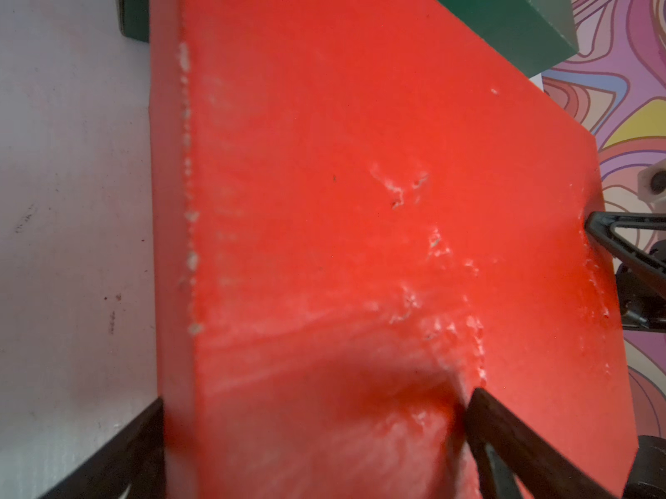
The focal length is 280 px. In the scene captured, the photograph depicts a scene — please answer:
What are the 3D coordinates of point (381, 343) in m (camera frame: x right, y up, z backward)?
(0.013, -0.024, -0.076)

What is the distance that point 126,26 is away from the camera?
134 mm

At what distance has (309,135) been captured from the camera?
7.0cm

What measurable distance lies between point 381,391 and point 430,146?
0.256ft

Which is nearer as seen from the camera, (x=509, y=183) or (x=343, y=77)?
(x=343, y=77)

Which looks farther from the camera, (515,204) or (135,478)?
(515,204)

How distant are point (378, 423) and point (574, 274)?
18.1 cm

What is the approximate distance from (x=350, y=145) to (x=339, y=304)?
41 millimetres

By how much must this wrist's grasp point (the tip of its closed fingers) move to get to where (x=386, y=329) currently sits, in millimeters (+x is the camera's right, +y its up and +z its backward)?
(19, 29, 18)

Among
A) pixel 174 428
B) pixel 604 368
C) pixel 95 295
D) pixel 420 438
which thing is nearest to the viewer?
pixel 174 428

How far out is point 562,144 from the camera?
195mm

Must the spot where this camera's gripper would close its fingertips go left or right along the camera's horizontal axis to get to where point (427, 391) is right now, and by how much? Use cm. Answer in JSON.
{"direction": "right", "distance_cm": 3.2}

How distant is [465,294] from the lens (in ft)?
0.34

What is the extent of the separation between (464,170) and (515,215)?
45 mm

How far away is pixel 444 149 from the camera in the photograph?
4.21 inches

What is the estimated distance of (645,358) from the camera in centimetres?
53.8

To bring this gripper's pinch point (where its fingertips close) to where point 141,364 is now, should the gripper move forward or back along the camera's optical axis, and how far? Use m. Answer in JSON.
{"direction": "forward", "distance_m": 0.038}

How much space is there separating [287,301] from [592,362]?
0.23 m

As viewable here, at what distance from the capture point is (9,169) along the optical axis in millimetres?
111

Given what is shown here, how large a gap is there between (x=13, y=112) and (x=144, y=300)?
9.3cm

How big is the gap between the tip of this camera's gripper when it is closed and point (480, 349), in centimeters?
6.0

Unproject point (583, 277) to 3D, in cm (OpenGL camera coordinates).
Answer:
(16.7, -1.7, -19.6)

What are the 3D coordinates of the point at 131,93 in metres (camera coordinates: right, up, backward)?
(-0.106, 0.077, -0.141)

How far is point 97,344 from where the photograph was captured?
0.12 m

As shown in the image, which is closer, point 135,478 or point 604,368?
point 135,478

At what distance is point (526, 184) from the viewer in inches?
6.00

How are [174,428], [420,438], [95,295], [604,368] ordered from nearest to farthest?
1. [174,428]
2. [420,438]
3. [95,295]
4. [604,368]
